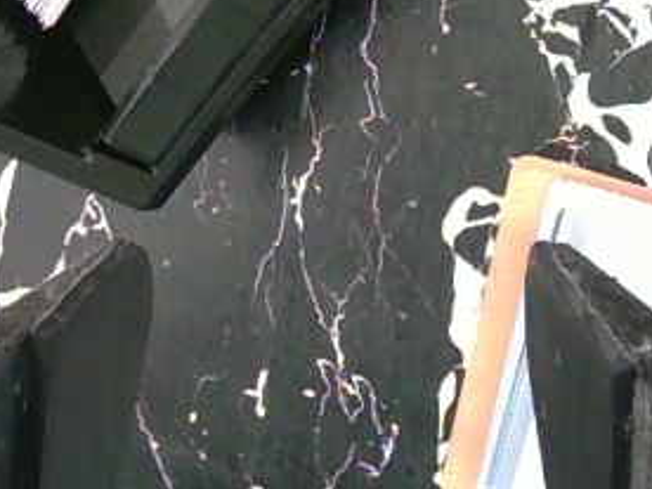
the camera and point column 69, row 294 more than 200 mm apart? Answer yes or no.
No.
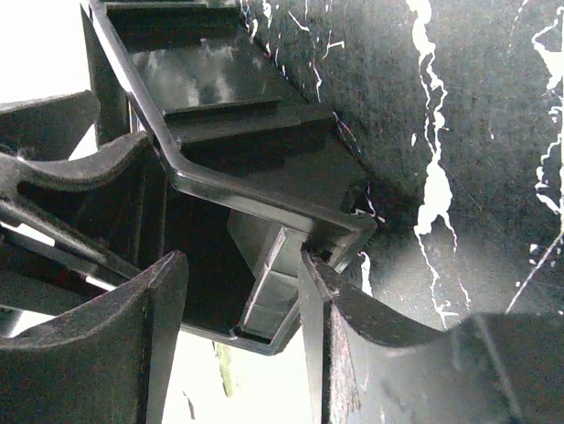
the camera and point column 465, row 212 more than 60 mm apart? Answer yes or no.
Yes.
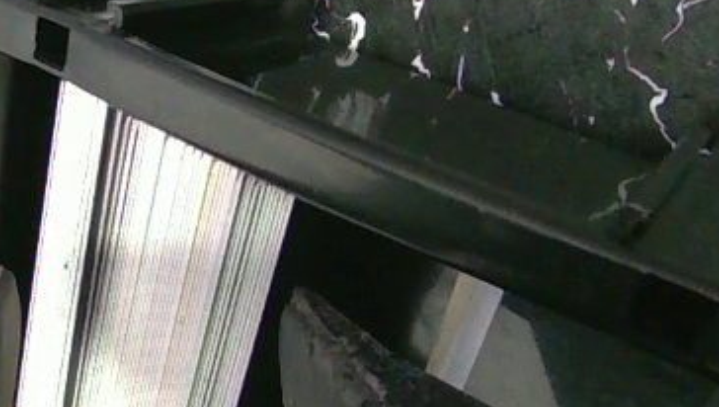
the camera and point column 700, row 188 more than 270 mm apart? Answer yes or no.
No.
